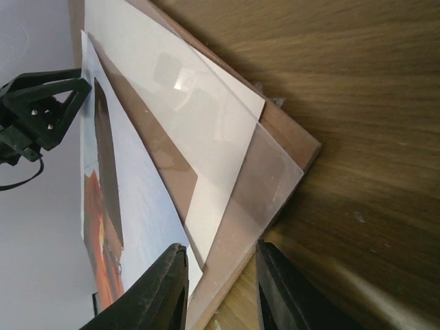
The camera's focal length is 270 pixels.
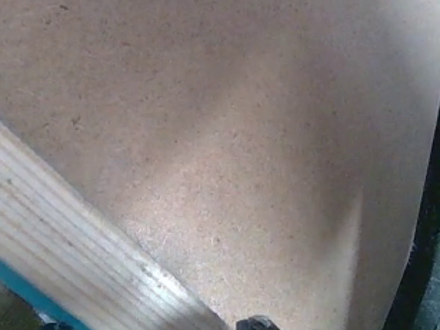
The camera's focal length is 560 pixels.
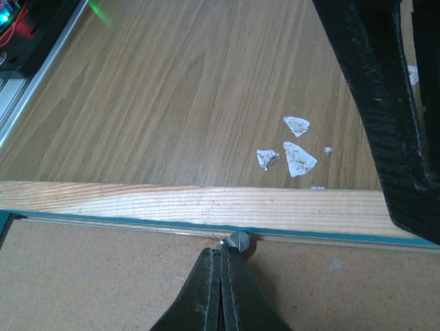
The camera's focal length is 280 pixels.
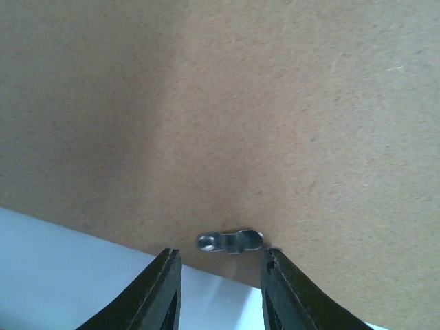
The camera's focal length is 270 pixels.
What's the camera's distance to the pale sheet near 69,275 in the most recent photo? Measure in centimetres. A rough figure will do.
12 centimeters.
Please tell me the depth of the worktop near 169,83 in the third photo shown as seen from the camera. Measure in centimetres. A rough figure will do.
16 centimeters.
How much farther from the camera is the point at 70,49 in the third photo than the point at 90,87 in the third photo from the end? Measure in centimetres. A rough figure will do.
12 centimeters.
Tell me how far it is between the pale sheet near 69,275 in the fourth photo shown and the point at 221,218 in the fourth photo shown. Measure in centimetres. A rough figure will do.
7 centimeters.
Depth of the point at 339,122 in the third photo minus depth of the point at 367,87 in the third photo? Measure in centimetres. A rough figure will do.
5 centimeters.
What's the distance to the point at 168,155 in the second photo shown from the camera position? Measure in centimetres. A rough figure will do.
11 centimeters.
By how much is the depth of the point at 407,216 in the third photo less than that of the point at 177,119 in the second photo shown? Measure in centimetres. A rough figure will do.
4 centimeters.
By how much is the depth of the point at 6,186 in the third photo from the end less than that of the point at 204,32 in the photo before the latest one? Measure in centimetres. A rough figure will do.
9 centimeters.
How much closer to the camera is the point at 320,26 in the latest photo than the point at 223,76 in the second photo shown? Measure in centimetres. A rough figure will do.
4 centimeters.
